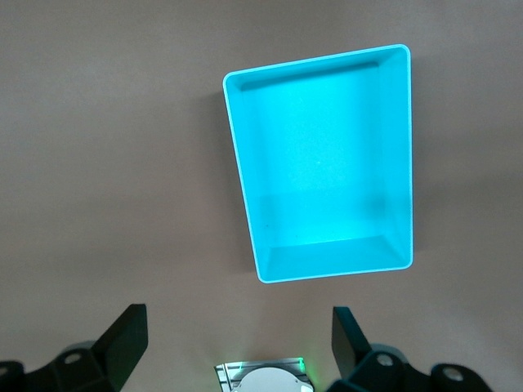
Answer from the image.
Question: What's the horizontal offset of the turquoise bin @ (x=322, y=124) from the tool tip in this view?
Answer: right 4.4 in

Question: Please estimate how far the turquoise bin @ (x=322, y=124) lies ahead of the gripper tips along its pointing axis.
Answer: around 14.7 in

